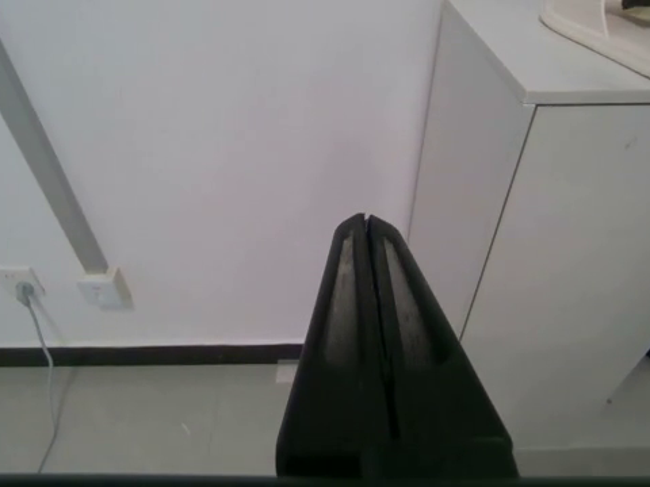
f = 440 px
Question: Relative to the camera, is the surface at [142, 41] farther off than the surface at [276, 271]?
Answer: Nope

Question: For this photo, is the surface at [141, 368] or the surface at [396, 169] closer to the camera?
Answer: surface at [396, 169]

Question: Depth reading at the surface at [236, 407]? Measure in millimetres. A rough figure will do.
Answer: 880

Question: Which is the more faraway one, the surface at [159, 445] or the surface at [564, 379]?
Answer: surface at [159, 445]

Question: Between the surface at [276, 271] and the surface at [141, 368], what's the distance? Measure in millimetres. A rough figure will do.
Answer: 416

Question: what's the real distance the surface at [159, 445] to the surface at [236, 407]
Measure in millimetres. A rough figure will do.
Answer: 154

